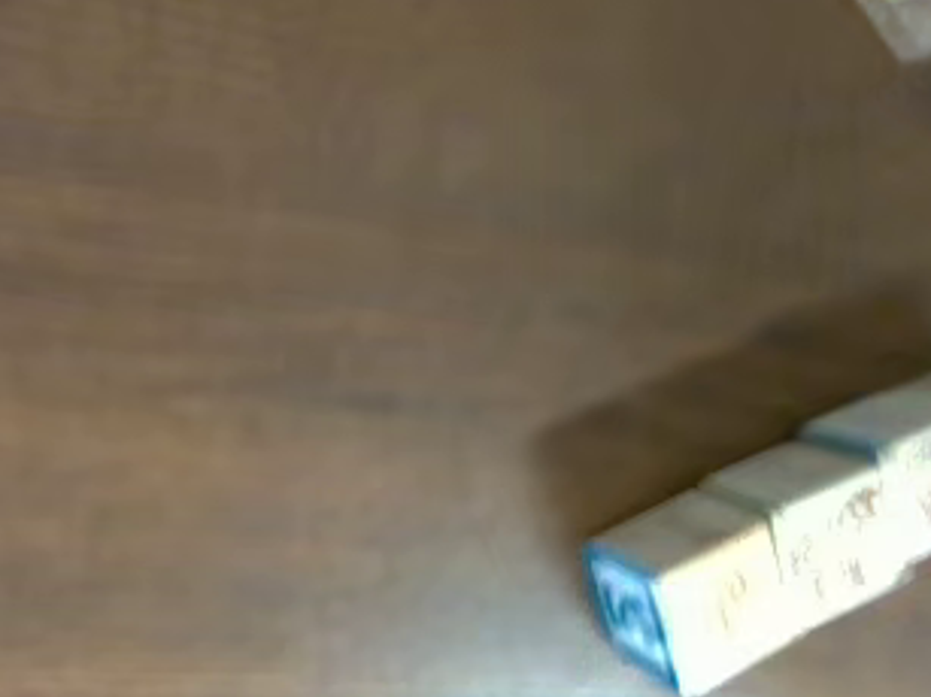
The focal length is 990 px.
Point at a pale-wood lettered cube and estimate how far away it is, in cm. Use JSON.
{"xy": [683, 577], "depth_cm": 19.7}
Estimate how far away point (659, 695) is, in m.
0.232
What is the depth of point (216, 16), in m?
0.170
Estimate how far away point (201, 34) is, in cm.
17.0
